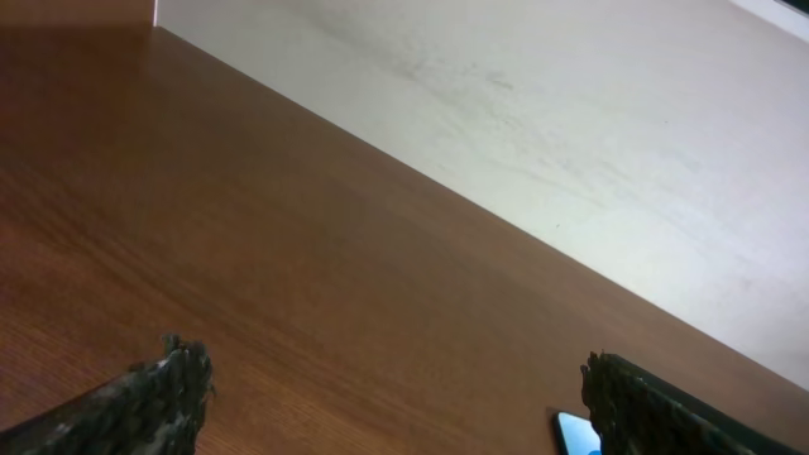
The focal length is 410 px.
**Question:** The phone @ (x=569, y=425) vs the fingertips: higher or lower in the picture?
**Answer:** Lower.

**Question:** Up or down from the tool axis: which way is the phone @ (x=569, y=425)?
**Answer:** Down.

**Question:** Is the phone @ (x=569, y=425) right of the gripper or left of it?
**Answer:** Right.

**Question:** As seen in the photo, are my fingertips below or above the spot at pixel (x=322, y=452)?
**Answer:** Above.

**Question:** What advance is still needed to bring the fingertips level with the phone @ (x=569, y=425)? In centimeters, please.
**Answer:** Approx. 16.5cm.

